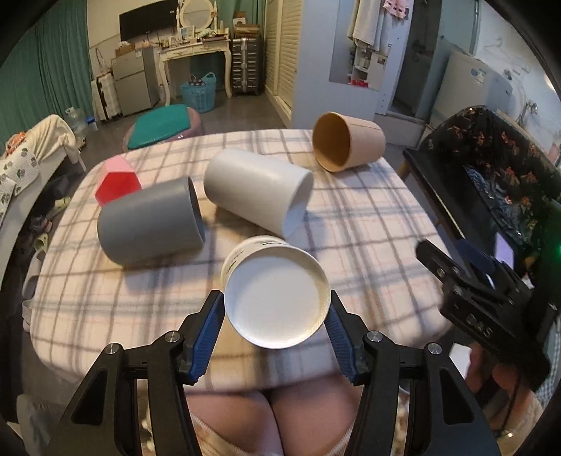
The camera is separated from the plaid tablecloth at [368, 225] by 10 inches.
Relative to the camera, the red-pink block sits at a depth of 8 inches.
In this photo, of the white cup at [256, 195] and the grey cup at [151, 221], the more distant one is the white cup.
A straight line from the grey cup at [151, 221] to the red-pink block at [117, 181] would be 4 inches long.
